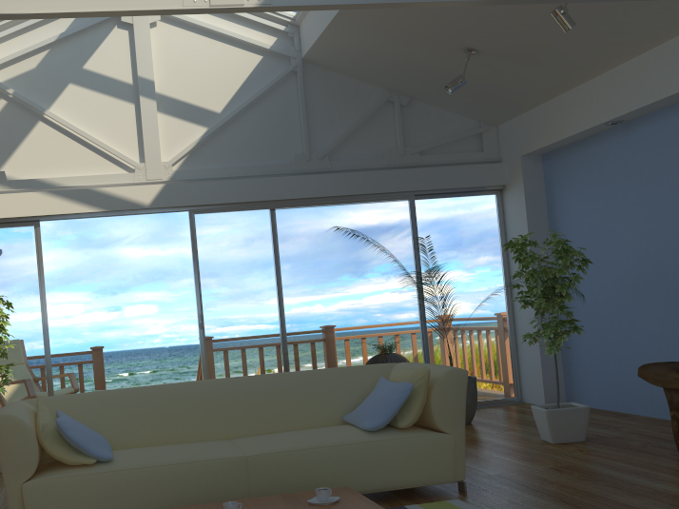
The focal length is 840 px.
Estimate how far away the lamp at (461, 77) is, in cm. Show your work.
Endpoints: (473, 48), (449, 94)
Physical span ≈ 39.4 cm
Span in the image = √((473 - 449)² + (94 - 48)²) = 52 px
Depth = focal length · physical span / span in the image = 840 · 39.4 / 52 = 636.5 cm
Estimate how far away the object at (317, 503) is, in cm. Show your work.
Endpoints: (307, 501), (339, 499)
Physical span ≈ 13.6 cm
Span in the image = √((339 - 307)² + (501 - 499)²) = 32 px
Depth = focal length · physical span / span in the image = 840 · 13.6 / 32 = 357.0 cm
